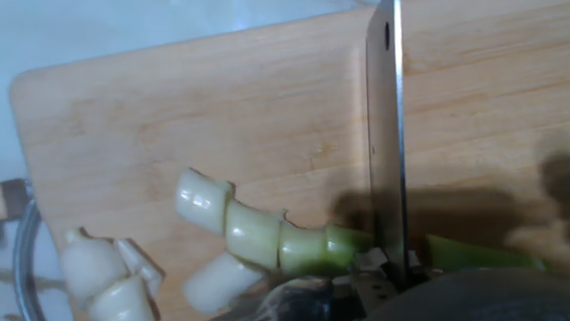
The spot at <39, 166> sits 9.6 inches from the camera.
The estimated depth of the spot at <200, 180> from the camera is 9.4 inches.
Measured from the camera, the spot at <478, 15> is 9.2 inches away.
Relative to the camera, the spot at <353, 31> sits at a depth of 9.3 inches.
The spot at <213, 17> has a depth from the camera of 10.1 inches.
